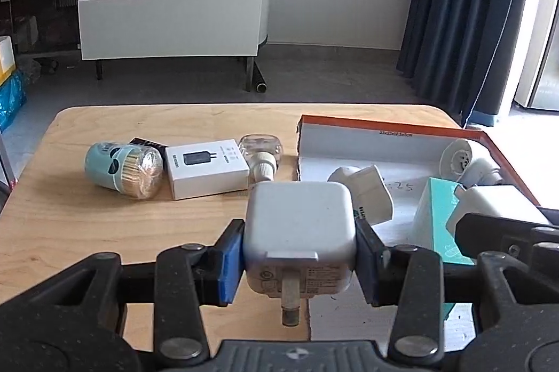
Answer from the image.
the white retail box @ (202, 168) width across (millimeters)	75
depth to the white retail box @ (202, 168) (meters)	0.365
